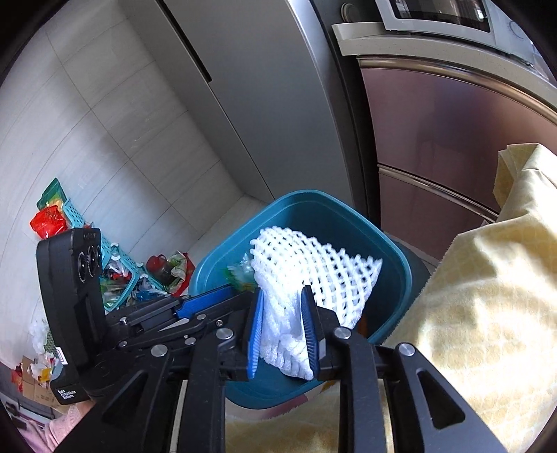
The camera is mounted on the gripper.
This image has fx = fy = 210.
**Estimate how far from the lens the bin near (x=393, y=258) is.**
Estimated at 165 millimetres.

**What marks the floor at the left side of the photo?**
The floor is divided into pale grey tiles by thin lines.

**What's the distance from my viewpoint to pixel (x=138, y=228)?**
It's 1035 millimetres away.

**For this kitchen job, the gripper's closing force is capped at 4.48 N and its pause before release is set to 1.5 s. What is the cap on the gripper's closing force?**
The closing force is capped at 4.48 N.

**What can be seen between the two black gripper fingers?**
A soft white item that looks like bumpy fabric or paper is between the fingers.

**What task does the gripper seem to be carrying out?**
Putting something into or taking it out of a bin

